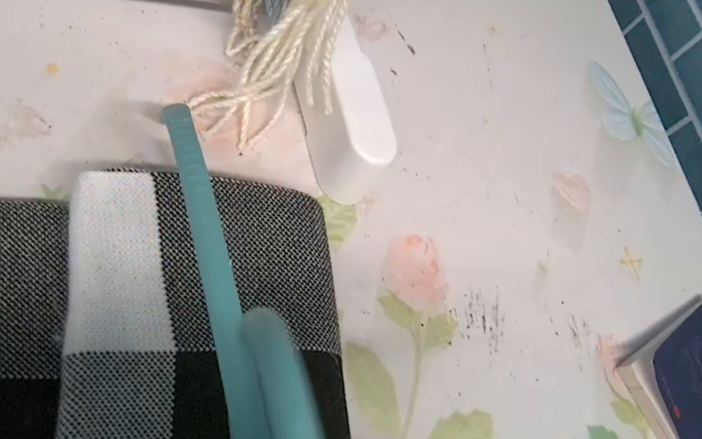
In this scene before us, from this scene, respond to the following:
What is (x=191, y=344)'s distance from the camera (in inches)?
9.15

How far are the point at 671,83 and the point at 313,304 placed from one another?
1.683 feet

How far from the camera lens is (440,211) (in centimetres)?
37.4

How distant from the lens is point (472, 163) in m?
0.411

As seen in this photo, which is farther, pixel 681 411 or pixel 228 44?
pixel 681 411

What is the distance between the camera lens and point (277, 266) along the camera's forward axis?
0.275 metres

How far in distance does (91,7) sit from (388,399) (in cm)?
26.4

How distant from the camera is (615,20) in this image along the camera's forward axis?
0.612 meters

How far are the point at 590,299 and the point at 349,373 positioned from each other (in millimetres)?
209

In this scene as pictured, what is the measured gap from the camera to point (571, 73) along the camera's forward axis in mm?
529

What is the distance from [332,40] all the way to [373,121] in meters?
0.053

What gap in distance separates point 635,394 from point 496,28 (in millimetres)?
297

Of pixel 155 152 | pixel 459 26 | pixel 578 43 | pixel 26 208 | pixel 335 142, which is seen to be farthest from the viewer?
pixel 578 43

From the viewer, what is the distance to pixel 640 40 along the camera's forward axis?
642 mm

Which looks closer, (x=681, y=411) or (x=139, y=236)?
(x=139, y=236)

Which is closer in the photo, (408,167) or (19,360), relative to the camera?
(19,360)

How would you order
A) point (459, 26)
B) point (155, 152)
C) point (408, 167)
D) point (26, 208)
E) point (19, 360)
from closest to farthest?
point (19, 360) → point (26, 208) → point (155, 152) → point (408, 167) → point (459, 26)

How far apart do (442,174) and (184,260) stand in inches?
8.00

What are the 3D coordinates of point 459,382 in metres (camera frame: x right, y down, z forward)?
(0.061, 0.088, 0.321)

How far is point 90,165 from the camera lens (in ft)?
0.896

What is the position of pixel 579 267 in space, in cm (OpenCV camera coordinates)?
(16.4, 3.4, 41.7)

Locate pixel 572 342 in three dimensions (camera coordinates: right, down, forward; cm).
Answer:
(14.6, 7.8, 37.9)

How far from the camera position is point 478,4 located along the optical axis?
507 mm
